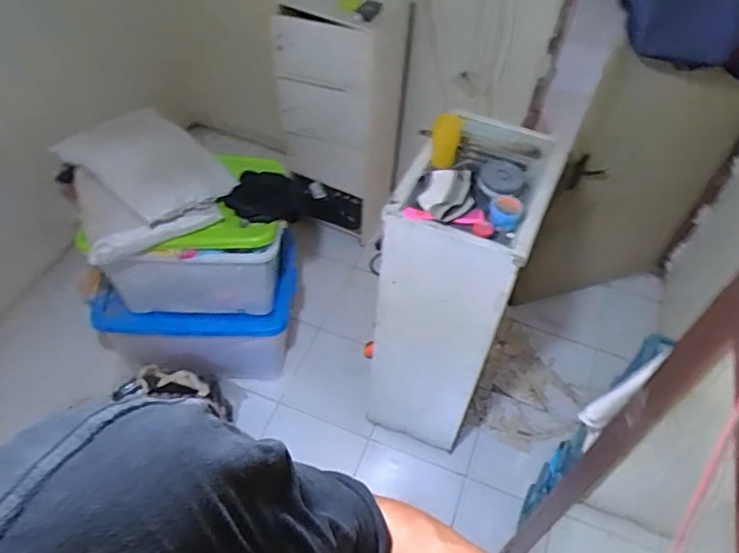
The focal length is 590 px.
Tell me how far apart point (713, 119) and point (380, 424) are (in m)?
1.584

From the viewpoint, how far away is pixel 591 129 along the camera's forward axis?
187.8 centimetres

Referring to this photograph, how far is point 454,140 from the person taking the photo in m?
1.520

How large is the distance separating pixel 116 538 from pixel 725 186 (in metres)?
2.592

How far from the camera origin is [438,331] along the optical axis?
1694 mm

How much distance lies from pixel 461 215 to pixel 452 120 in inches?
9.62

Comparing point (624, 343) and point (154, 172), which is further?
point (624, 343)

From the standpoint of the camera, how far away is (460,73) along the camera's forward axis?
2.339 meters

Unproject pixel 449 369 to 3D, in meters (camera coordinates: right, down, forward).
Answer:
(0.252, 0.292, 1.836)

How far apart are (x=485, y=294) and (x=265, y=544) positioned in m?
1.276

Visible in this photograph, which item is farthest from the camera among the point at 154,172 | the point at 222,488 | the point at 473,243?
the point at 154,172

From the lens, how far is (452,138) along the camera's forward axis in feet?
4.975

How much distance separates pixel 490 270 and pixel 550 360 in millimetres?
1141

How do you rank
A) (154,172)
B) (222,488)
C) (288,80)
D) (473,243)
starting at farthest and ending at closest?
(288,80)
(154,172)
(473,243)
(222,488)

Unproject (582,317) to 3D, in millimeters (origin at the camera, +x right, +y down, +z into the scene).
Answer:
(873, 167, 2403)

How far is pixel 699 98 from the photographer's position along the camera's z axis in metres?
1.846

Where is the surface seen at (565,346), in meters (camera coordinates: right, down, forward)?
(0.806, 0.287, 2.404)

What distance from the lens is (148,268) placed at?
170.5 cm

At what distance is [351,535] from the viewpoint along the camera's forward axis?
14.02 inches

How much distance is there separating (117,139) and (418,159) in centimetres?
83.4

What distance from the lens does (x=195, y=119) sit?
268.1 cm

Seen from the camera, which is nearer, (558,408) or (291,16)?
(291,16)

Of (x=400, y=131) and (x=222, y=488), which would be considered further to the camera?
(x=400, y=131)
